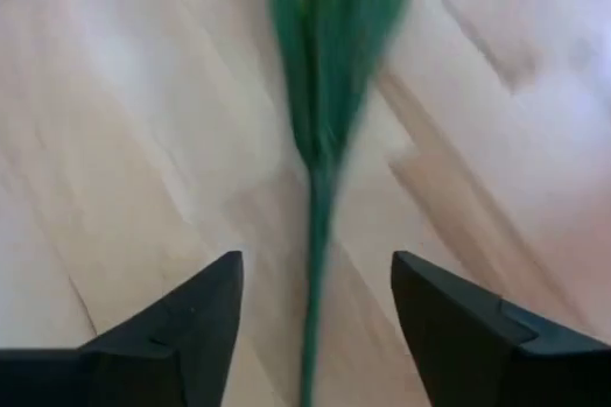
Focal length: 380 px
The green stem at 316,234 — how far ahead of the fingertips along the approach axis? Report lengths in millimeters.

26 millimeters

